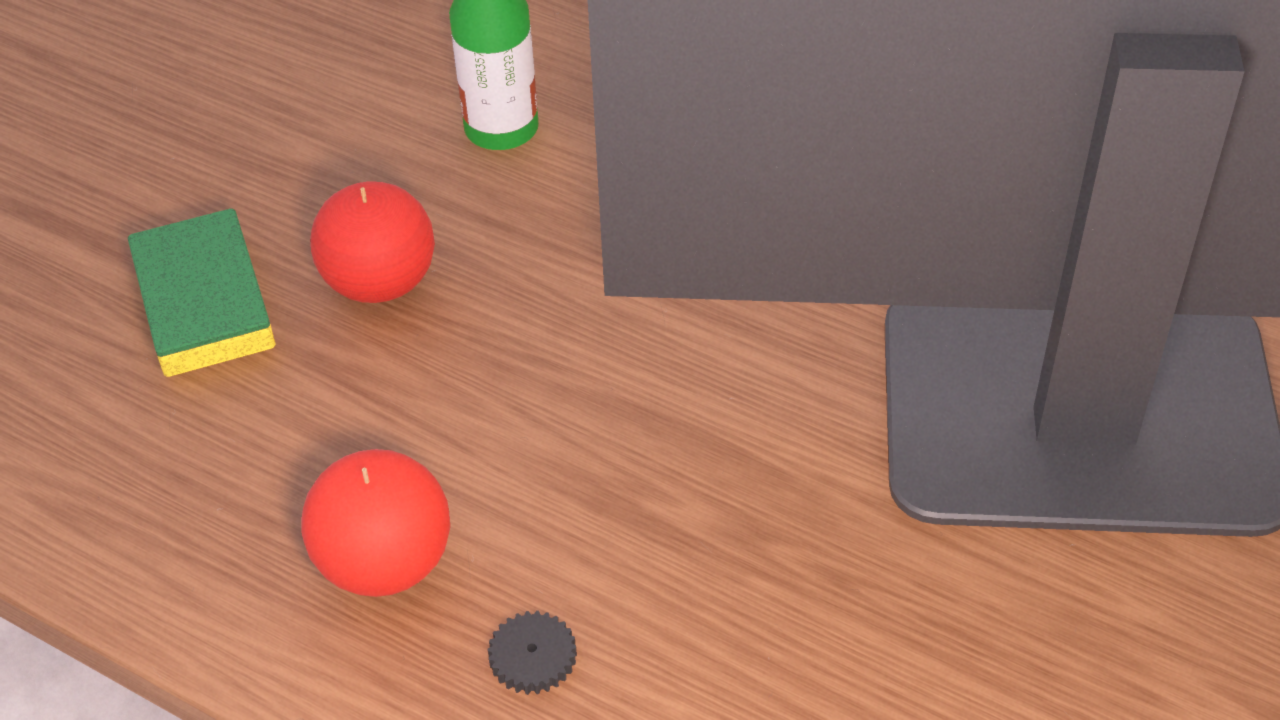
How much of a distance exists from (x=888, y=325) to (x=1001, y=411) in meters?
0.089

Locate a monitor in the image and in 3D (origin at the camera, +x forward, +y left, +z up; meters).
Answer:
(982, 206), at (0.933, -0.174, 0.078)

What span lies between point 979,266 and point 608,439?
0.234 metres

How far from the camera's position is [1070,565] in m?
0.987

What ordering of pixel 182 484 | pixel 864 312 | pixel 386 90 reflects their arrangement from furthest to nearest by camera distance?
pixel 386 90, pixel 864 312, pixel 182 484

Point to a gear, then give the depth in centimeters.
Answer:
(532, 652), 95.0 centimeters

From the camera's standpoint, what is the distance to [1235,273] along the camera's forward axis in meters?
0.957

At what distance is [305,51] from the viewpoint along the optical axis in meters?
1.284

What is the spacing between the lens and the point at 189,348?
1.077m

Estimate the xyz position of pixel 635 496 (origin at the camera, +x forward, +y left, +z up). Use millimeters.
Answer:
(1024, 3, -76)

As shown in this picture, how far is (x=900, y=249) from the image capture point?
960 mm

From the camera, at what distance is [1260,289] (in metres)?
0.965

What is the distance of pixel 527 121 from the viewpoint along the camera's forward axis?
1206 mm

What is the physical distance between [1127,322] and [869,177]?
158mm

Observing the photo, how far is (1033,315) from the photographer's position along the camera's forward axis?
3.583ft

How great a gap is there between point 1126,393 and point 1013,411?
0.072 meters

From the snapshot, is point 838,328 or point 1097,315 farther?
point 838,328

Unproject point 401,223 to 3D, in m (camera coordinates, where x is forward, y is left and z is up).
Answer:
(1.083, 0.141, 0.081)

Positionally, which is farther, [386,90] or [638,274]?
[386,90]
